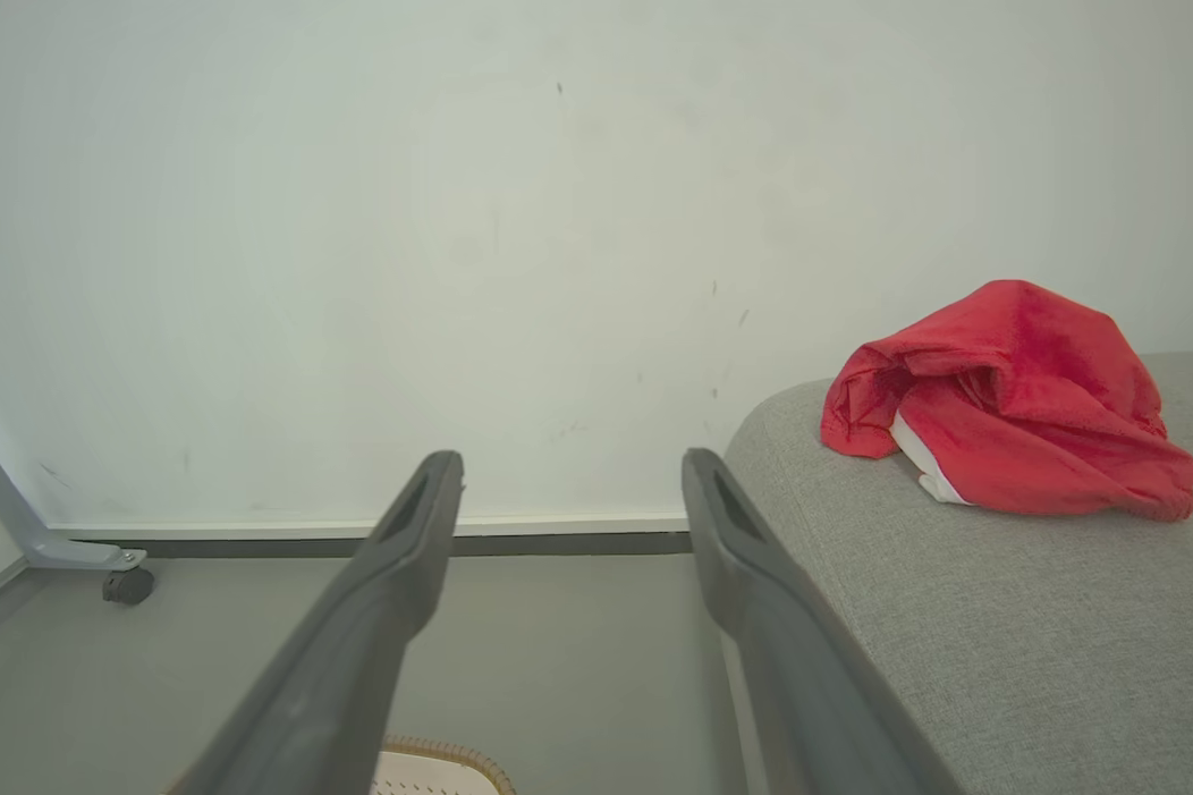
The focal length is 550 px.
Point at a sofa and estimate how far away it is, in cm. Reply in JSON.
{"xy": [1055, 635], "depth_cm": 24.3}
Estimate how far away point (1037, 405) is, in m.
0.300
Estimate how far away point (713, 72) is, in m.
0.519
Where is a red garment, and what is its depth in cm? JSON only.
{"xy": [1005, 404], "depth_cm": 30.9}
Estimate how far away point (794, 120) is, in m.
0.532
